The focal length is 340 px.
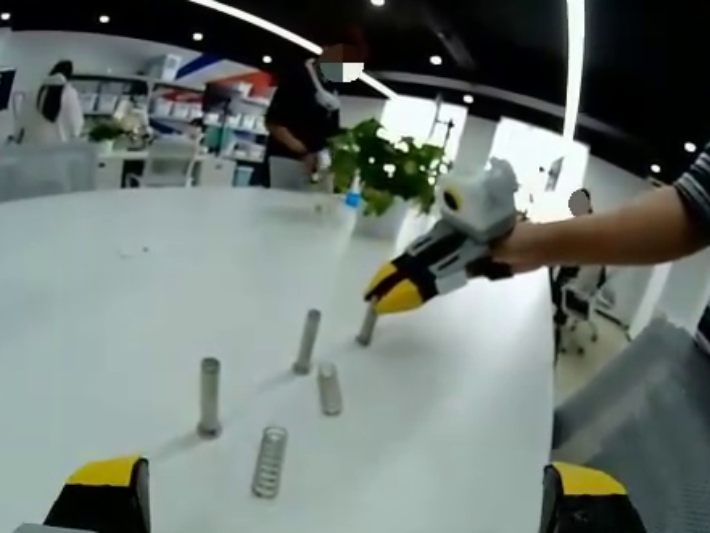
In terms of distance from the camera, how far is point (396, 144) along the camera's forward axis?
899 mm

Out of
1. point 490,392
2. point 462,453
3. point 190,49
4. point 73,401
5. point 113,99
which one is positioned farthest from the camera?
point 190,49

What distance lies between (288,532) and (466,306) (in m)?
0.50

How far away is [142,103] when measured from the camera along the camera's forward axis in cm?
360.5

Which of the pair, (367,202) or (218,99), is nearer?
(367,202)

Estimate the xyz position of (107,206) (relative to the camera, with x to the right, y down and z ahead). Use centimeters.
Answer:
(-59.9, -16.5, 66.3)

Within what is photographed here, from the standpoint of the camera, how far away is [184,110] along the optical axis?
13.389 feet

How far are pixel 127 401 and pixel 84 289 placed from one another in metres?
0.21

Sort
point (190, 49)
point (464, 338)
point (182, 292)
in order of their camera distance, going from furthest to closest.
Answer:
point (190, 49) → point (464, 338) → point (182, 292)

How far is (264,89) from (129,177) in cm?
320.1

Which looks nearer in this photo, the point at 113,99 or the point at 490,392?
the point at 490,392

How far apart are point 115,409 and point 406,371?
26.8cm

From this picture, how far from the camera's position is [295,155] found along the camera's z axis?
4.742ft

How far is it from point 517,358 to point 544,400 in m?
0.10

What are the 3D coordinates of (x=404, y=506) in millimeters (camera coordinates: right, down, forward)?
(32, 148, 173)

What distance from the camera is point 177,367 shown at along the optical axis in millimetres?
245

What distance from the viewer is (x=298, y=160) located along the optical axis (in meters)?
1.46

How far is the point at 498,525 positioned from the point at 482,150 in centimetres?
514.7

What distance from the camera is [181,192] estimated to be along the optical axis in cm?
98.6

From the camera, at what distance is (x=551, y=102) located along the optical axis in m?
3.57

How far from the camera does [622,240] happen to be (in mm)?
288

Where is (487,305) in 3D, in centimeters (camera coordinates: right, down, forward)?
(25.3, 7.0, 61.7)
